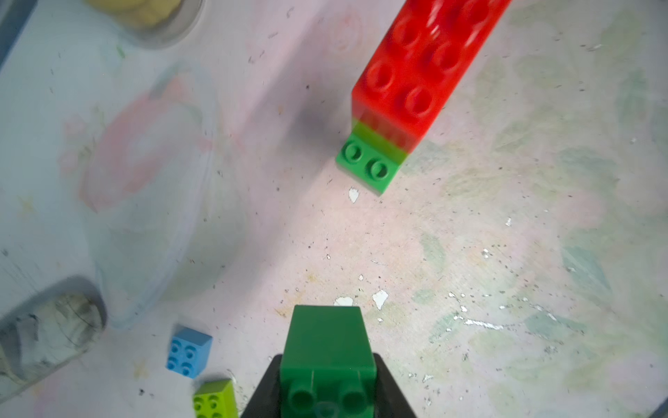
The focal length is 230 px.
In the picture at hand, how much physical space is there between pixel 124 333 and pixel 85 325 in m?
0.03

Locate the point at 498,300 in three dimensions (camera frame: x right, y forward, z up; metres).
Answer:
(0.150, 0.205, -0.063)

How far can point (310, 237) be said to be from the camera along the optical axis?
222mm

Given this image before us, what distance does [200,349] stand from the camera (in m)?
0.22

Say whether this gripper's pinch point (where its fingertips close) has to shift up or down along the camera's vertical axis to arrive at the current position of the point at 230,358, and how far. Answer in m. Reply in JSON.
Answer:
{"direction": "down", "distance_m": 0.077}

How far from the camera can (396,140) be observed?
9.8 centimetres

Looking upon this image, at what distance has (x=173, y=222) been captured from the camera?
23.9 centimetres

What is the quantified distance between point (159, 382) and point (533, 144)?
41.7 centimetres

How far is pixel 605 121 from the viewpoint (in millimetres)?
192

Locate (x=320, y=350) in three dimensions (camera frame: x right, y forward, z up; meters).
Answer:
(-0.002, 0.084, -0.042)

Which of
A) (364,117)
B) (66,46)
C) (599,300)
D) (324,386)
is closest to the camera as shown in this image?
(324,386)

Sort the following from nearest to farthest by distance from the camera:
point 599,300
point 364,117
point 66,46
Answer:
point 364,117, point 599,300, point 66,46

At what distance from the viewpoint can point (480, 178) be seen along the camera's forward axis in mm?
204

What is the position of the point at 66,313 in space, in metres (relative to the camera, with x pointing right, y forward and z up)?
(-0.248, 0.221, -0.079)

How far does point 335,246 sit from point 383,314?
0.241ft

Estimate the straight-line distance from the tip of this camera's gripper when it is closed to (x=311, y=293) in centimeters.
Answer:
13.0

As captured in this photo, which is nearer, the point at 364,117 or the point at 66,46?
the point at 364,117

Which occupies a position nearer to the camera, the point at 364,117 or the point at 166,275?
the point at 364,117

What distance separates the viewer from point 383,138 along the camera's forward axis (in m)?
0.10

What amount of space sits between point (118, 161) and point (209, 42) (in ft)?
0.48

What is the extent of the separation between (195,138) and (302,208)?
5.01 inches

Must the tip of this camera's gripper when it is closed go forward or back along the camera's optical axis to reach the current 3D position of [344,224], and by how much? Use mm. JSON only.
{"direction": "forward", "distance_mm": 123}

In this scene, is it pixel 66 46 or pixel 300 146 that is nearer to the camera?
pixel 300 146

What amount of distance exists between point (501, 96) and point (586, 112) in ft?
0.22

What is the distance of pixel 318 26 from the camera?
21.6 centimetres

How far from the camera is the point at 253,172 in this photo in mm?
227

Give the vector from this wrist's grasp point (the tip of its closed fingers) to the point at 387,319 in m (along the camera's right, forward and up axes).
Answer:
(0.056, 0.121, -0.033)
